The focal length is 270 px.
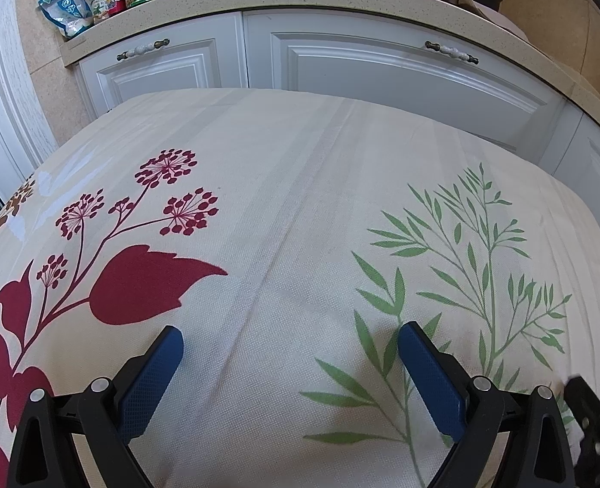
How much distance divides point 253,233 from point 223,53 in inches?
16.99

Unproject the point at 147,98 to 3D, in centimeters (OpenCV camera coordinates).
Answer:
(-23.4, -23.1, 31.6)

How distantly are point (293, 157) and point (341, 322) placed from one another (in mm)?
129

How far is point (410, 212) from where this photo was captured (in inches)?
6.21

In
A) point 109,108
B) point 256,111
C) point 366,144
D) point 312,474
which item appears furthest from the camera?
point 109,108

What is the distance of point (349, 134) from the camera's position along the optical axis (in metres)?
0.217

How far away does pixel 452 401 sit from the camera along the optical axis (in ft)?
0.200

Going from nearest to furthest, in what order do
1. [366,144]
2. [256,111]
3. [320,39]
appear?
[366,144] → [256,111] → [320,39]

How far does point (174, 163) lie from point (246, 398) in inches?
7.19

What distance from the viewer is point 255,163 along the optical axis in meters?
0.187

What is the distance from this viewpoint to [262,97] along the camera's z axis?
276 mm

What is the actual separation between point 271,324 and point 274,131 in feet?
0.571

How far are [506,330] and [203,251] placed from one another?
0.571 feet

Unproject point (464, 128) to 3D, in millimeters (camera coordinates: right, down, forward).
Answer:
(379, -269, 477)

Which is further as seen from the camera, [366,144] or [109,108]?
[109,108]

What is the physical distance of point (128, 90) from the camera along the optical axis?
403mm

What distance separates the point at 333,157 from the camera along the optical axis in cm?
19.2

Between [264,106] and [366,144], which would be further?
[264,106]

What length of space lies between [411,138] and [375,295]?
0.174 m

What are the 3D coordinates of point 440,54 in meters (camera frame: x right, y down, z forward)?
(0.273, -0.367, 0.356)

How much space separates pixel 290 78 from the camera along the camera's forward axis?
43.6 centimetres

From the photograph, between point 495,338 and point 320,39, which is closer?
point 495,338

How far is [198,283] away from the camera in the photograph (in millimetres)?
123
